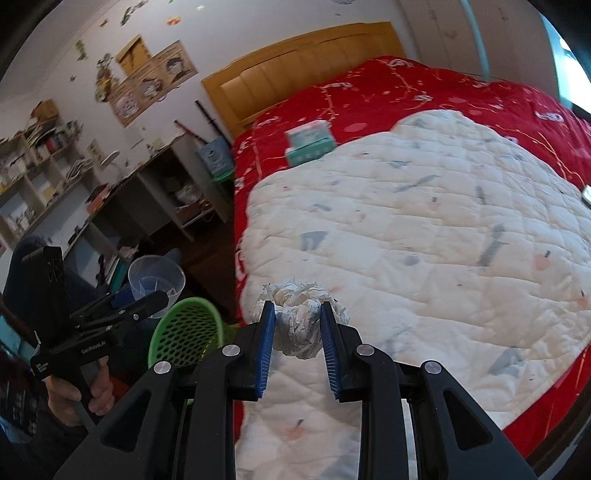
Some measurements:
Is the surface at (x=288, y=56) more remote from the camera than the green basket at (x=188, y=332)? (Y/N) Y
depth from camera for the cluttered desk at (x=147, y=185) Maybe 1.38 m.
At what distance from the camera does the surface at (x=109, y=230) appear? Somewhere near 1.73 m.
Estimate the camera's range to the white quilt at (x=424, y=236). About 0.29 m.
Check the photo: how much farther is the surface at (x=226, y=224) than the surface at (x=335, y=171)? Looks like 1.20 m.
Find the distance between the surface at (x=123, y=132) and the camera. Close to 1.41 m.
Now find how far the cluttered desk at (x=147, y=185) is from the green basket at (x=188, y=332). 1.33 m
